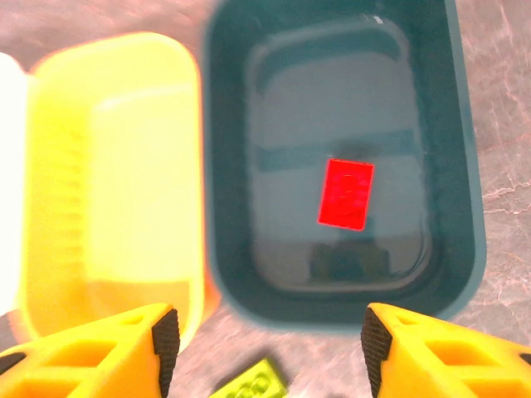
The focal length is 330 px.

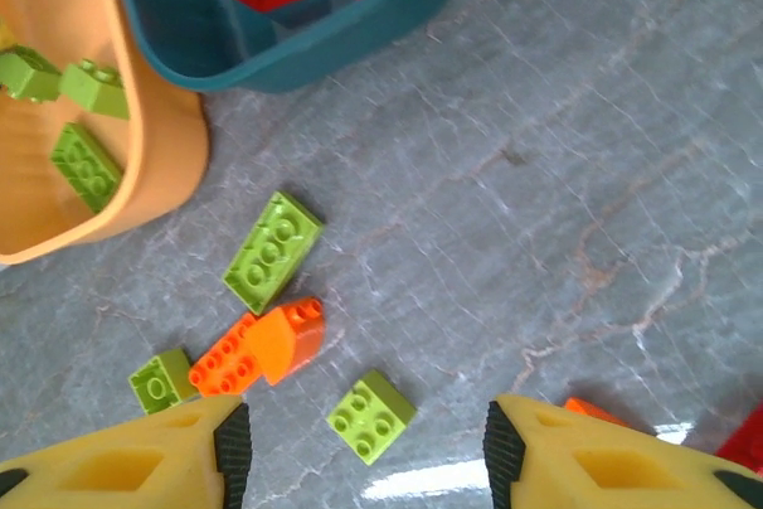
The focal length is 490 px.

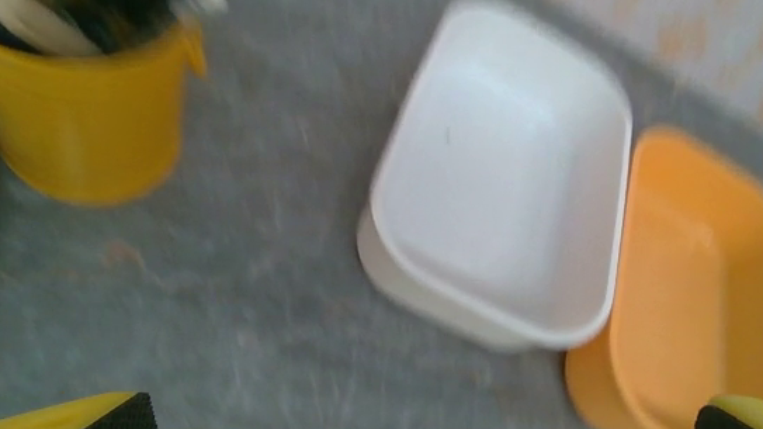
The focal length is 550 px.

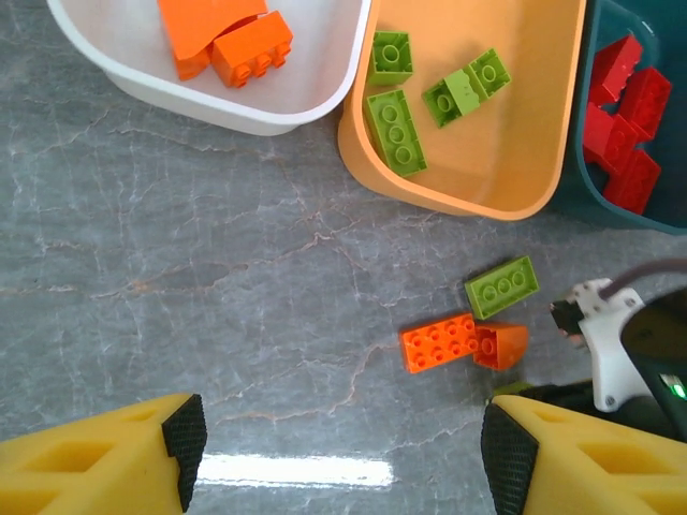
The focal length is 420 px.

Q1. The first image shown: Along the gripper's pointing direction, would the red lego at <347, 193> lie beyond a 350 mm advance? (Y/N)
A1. N

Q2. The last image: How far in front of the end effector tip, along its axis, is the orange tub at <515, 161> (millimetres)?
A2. Looks like 273 mm.

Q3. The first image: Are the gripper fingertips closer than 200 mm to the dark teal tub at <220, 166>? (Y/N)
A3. Y

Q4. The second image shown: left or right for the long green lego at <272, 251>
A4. I'm going with left.

